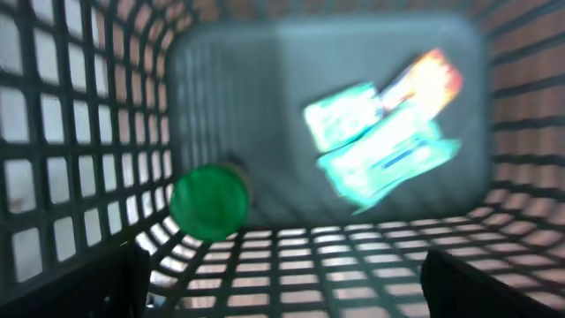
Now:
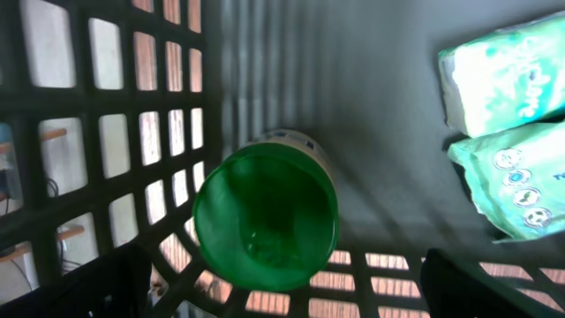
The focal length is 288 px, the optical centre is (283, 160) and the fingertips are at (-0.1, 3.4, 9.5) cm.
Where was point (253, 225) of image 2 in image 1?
[203, 207]
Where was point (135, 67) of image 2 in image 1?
[135, 130]
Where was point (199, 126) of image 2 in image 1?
[169, 162]
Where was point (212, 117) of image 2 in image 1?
[175, 157]
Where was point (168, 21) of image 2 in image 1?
[149, 105]
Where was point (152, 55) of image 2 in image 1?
[142, 123]
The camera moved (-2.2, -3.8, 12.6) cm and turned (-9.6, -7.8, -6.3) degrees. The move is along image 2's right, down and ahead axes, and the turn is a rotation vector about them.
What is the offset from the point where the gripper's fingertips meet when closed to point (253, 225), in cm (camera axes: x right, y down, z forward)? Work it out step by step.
Same point in image 1: (203, 207)
Lens distortion: small
Corrected for the turn = (203, 207) rotated by (9.6, 7.8, 6.3) degrees = (243, 151)
Parallax in y = 151 − 225 = -74 px
Pixels from centre = 151 − 160 = -9 px
Depth = (focal length × move down − pixels from centre × move ahead) / parallax = (288 × (-3.8) − (-9) × 12.6) / (-74) = (-1094.4 − (-113.4)) / (-74) = -981 / (-74) = 13.3 cm
Right of the camera = (x − centre x) × depth / focal length = (253 − 283) × 13.3 / 288 = -1.4 cm
Down from the camera = (y − centre y) × depth / focal length = (225 − 160) × 13.3 / 288 = 3.0 cm
From the fingertips = (right, down, depth) − fingertips = (-1.4, 3.0, 13.3) − (-0.1, 3.4, 9.5) = (-1.3, -0.4, 3.8) cm
Between the fingers? no
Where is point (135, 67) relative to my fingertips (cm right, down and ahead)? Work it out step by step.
Same point in image 1: (135, 130)
Lens distortion: small
Corrected for the turn = (135, 130) rotated by (9.6, 7.8, 6.3) degrees = (184, 69)
Parallax in x = 184 − 135 = 49 px
Pixels from centre = 184 − 283 = -99 px
Depth = (focal length × move right − pixels from centre × move ahead) / parallax = (288 × (-2.2) − (-99) × 12.6) / 49 = (-633.6 − (-1247.4)) / 49 = 613.8 / 49 = 12.5 cm
Right of the camera = (x − centre x) × depth / focal length = (135 − 283) × 12.5 / 288 = -6.4 cm
Down from the camera = (y − centre y) × depth / focal length = (67 − 160) × 12.5 / 288 = -4.0 cm
From the fingertips = (right, down, depth) − fingertips = (-6.4, -4.0, 12.5) − (-0.1, 3.4, 9.5) = (-6.3, -7.4, 3.0) cm
Between the fingers? no
